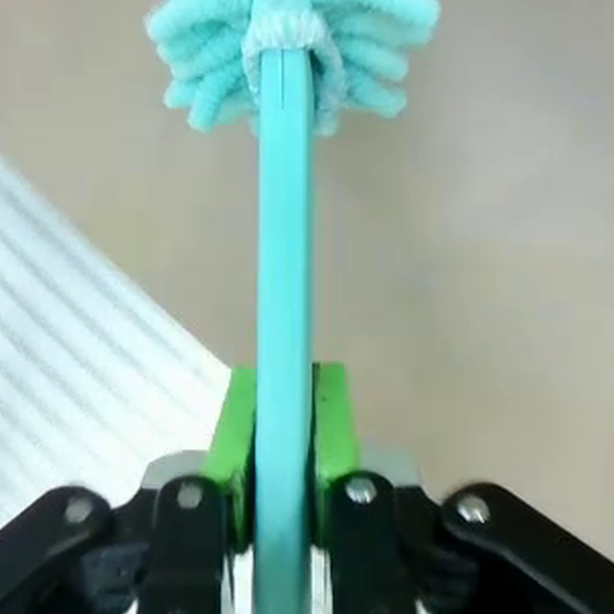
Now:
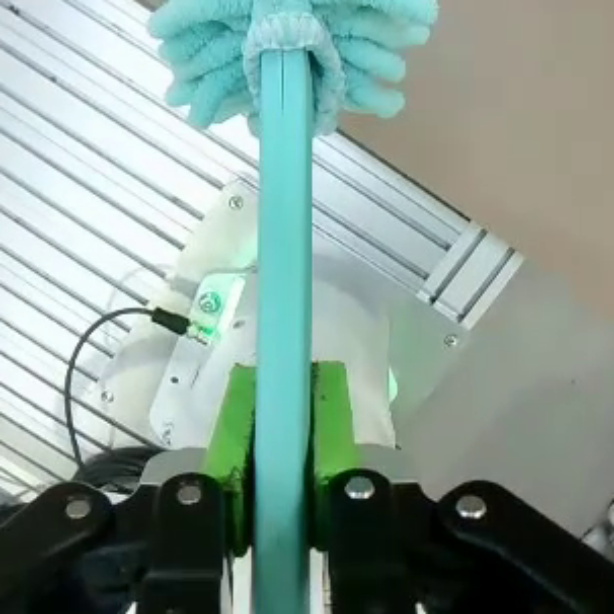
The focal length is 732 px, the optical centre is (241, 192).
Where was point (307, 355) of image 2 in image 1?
moved
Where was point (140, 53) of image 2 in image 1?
hidden
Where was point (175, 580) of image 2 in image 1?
on the gripper
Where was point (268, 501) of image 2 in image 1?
moved
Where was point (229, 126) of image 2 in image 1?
hidden
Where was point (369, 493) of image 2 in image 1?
on the gripper
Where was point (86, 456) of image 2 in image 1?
out of view
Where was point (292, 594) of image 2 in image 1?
moved
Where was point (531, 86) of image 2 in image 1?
out of view
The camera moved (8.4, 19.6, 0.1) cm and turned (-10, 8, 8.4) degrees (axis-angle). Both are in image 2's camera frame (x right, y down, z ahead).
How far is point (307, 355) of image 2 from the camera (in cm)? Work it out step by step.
Match in image 1: it moved, so can't triangulate
Depth ≈ 12.2 cm
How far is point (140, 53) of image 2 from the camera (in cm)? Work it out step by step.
Match in image 1: hidden, so can't triangulate
Depth ≈ 54.9 cm
